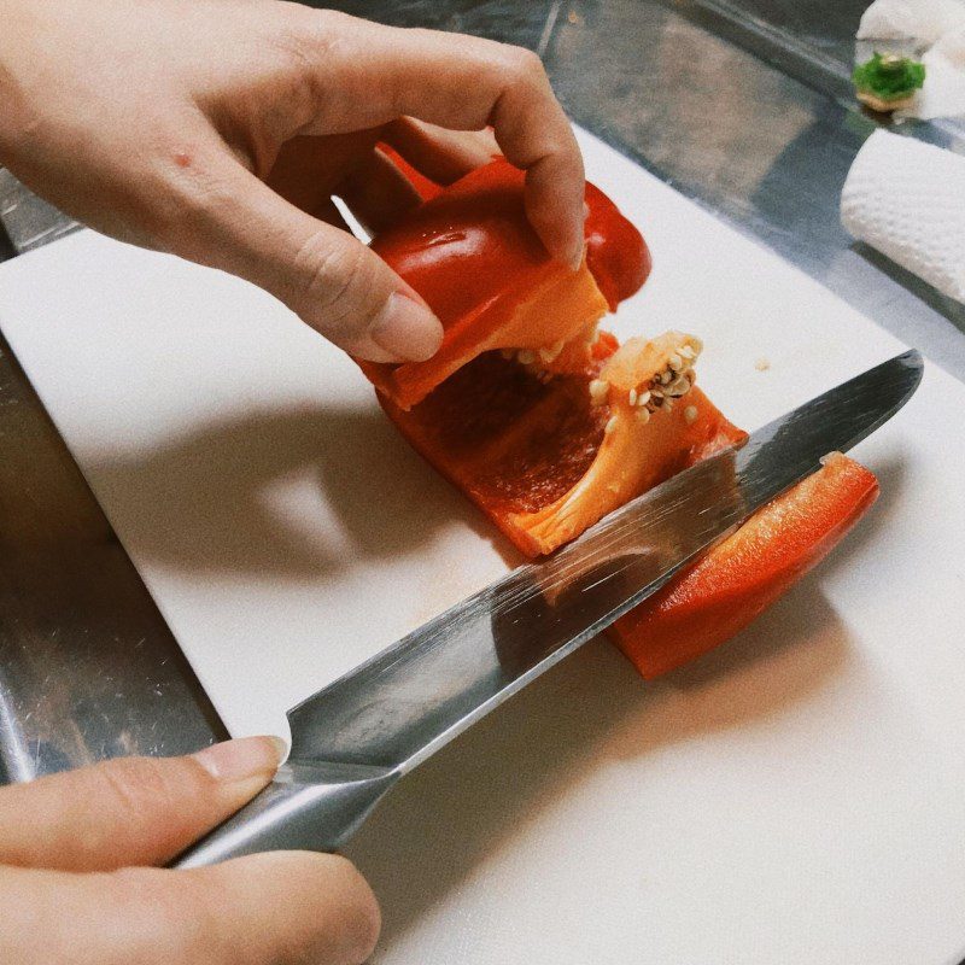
**Checking: how far is the knife from my camera right now? No need to be exact.**
348 mm

